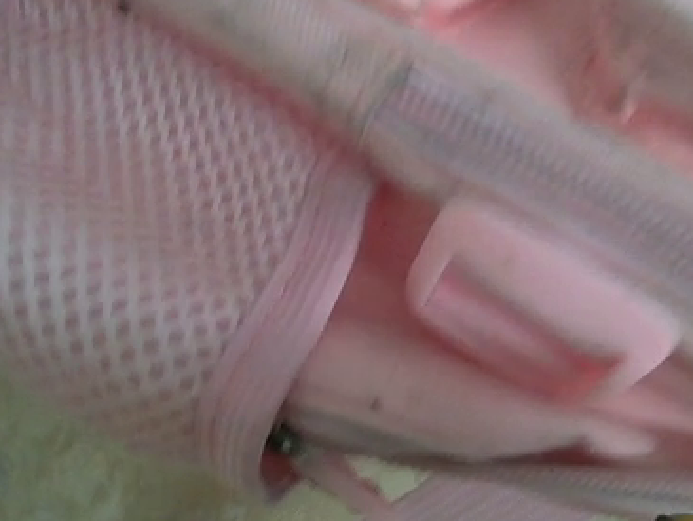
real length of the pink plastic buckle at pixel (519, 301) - 0.03 metres.
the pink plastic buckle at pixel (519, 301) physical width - 0.02 metres.
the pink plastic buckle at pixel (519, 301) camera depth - 0.10 metres.
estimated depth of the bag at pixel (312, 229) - 0.10 metres.
